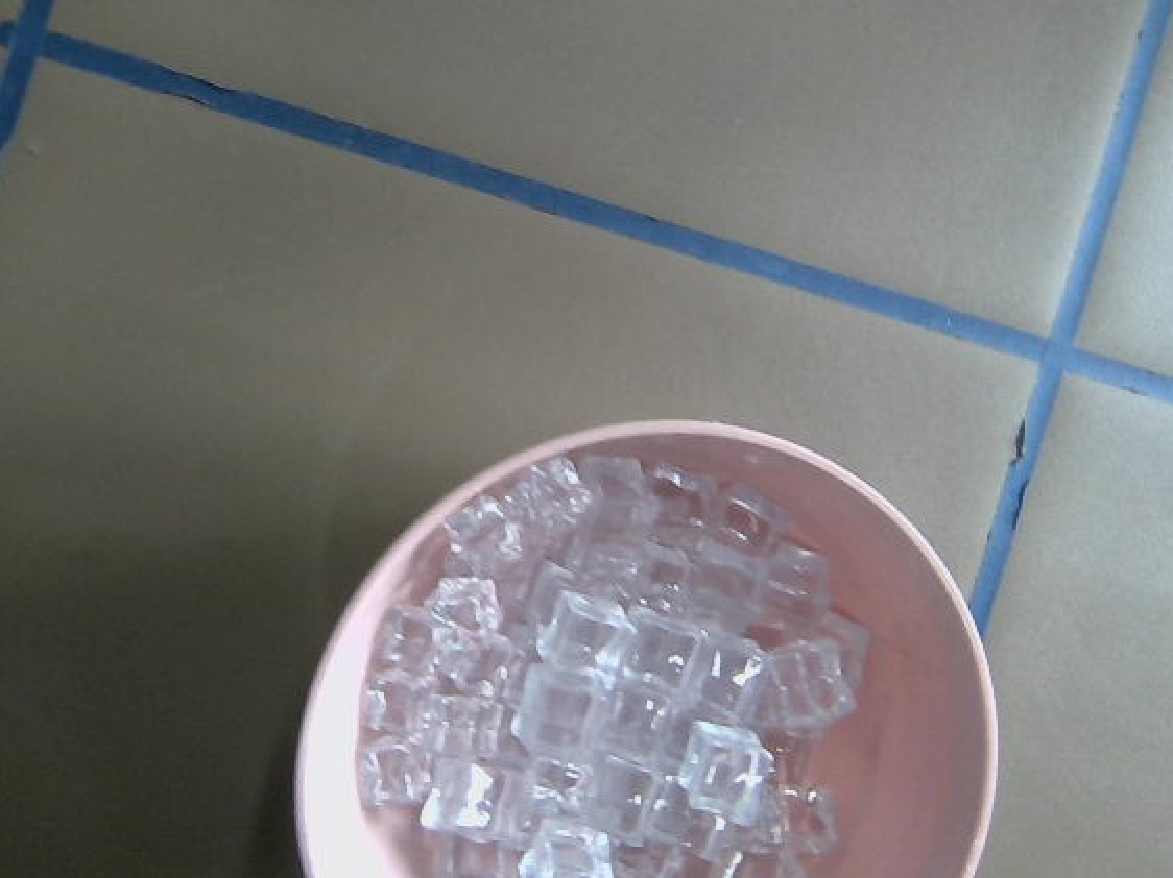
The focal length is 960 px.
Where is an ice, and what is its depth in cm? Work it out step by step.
Pixel: (727, 762)
Edges: (711, 810), (739, 727)
Size in pixels = √((739 - 711)² + (810 - 727)²) = 88 px
True size ≈ 3.0 cm
Depth = focal length × true size / size in pixels = 960 × 3.0 / 88 = 32.7 cm
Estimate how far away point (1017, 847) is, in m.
0.388
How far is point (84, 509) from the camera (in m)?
0.347
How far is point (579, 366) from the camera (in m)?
0.363
